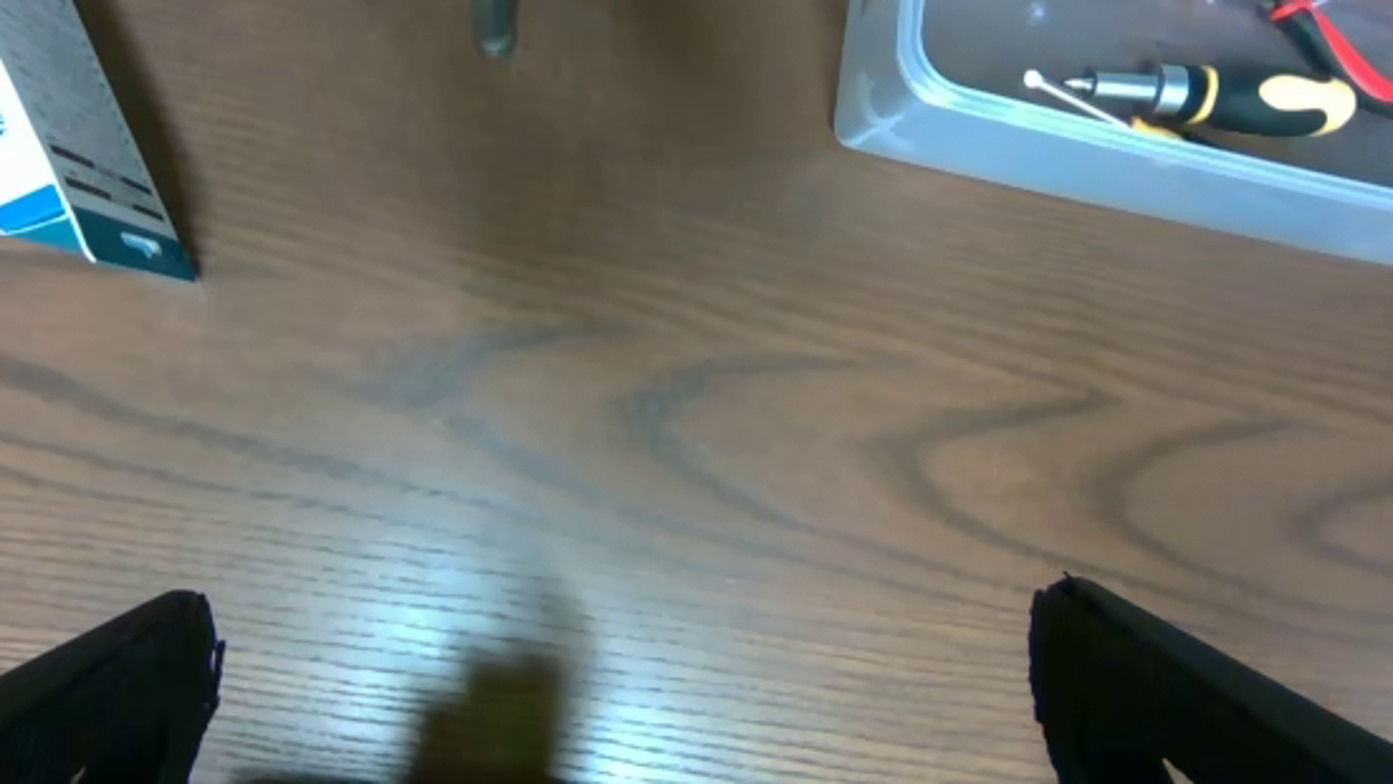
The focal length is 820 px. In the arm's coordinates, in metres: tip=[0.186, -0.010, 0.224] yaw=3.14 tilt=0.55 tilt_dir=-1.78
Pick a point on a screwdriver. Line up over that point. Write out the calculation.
Screwdriver: at (1247, 102)
Where the gripper would land: (551, 459)
Error right in the image ≈ 0.293 m
Error up in the image ≈ 0.153 m
Image right, in the arm's axes = (cos(yaw), sin(yaw)) = (cos(3.14), sin(3.14)) = (-1.000, 0.002)
Image up, in the arm's axes = (-sin(yaw), cos(yaw)) = (-0.002, -1.000)
Move = error right * image right + error up * image up = 0.293 * (-1.000, 0.002) + 0.153 * (-0.002, -1.000) = (-0.293, -0.152) m
New position = tip + move = (0.186, -0.010) + (-0.293, -0.152) = (-0.107, -0.162) m
Distance to move = sqrt((-0.293)^2 + (-0.152)^2) = 0.330 m
Lined up already (within 0.02 m)? 0.330 >= 0.02, so no
